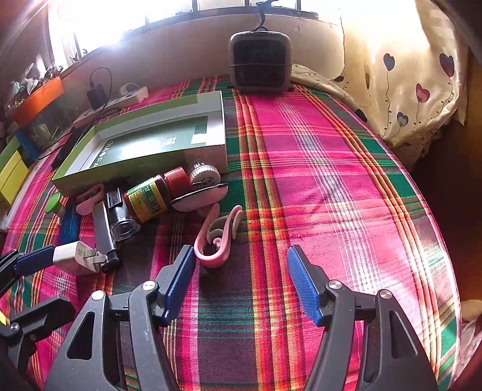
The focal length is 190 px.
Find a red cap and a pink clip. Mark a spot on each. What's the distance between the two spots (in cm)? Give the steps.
Red cap: at (178, 181), depth ≈ 14.4 cm
Pink clip: at (211, 234), depth ≈ 13.3 cm
Difference in the image plane ≈ 5.0 cm
Depth difference = 14.4 - 13.3 = 1.1 cm
Total distance = √(difference in the image plane² + depth difference²) = √(5.0² + 1.1²) = 5.1 cm
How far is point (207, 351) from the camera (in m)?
0.088
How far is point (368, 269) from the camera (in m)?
0.112
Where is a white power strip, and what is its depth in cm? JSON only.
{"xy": [134, 96], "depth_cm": 35.5}
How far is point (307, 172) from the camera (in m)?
0.177
